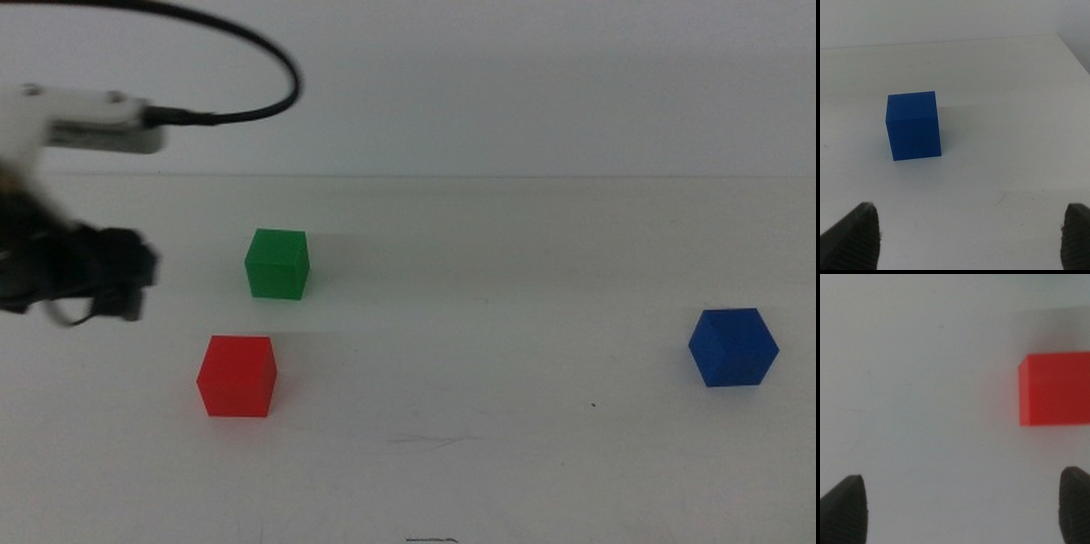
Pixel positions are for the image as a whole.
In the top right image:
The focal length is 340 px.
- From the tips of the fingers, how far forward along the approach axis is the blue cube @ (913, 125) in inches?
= 8.3
